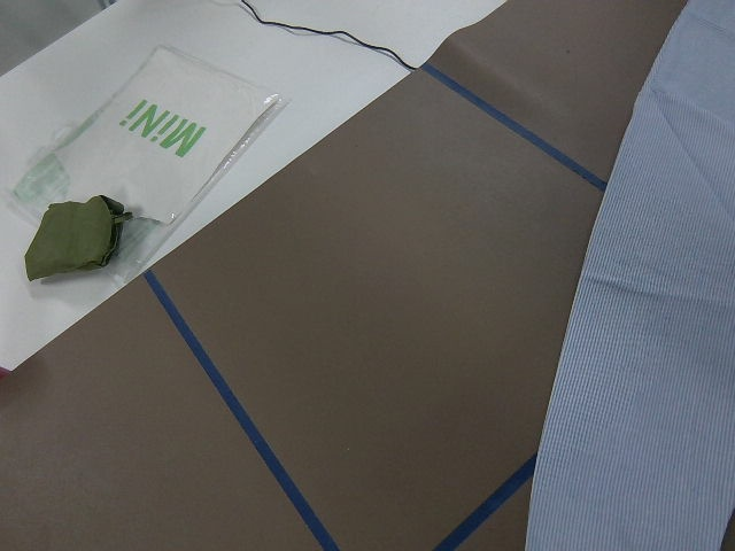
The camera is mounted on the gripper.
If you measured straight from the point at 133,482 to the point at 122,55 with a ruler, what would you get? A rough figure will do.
They're about 77 cm apart.
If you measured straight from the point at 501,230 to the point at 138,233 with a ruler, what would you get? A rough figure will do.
They're about 50 cm apart.
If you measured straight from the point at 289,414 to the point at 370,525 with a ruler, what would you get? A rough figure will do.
They're about 12 cm apart.
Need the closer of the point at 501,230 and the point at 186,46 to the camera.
Looks like the point at 501,230.
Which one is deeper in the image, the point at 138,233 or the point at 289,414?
My answer is the point at 138,233.
